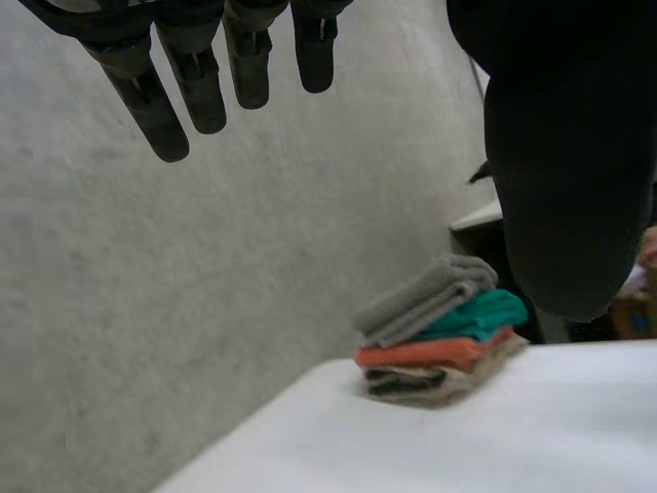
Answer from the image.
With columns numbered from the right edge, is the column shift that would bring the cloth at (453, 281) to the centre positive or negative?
Positive.
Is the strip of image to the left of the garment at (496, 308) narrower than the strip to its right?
No.
